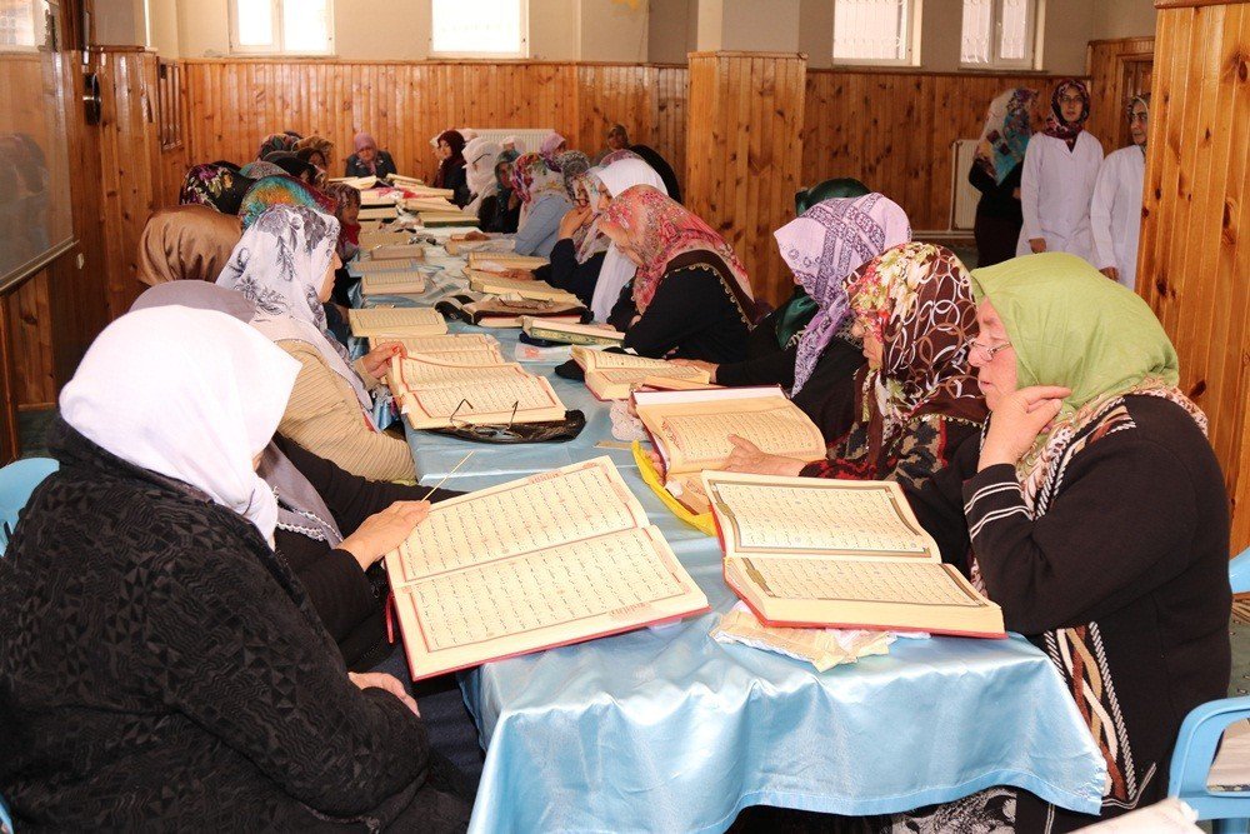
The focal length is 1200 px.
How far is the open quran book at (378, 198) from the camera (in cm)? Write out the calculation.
Endpoints: (361, 197), (401, 197)
Physical size ≈ 32.1 cm
Size in the image = 401 - 361 = 40 px
Distance from the camera = focal length × physical size / size in the image = 1200 × 32.1 / 40 = 963.0 cm
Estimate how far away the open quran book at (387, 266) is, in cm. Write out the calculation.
Endpoints: (350, 268), (417, 262)
Physical size ≈ 32.6 cm
Size in the image = √((417 - 350)² + (268 - 262)²) = 67 px
Distance from the camera = focal length × physical size / size in the image = 1200 × 32.6 / 67 = 583.9 cm
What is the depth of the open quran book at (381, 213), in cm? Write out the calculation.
Endpoints: (358, 213), (399, 213)
Physical size ≈ 29.2 cm
Size in the image = 399 - 358 = 41 px
Distance from the camera = focal length × physical size / size in the image = 1200 × 29.2 / 41 = 854.6 cm
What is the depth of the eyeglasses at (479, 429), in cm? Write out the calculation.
Endpoints: (452, 430), (520, 402)
Physical size ≈ 17.1 cm
Size in the image = √((520 - 452)² + (430 - 402)²) = 74 px
Distance from the camera = focal length × physical size / size in the image = 1200 × 17.1 / 74 = 277.3 cm
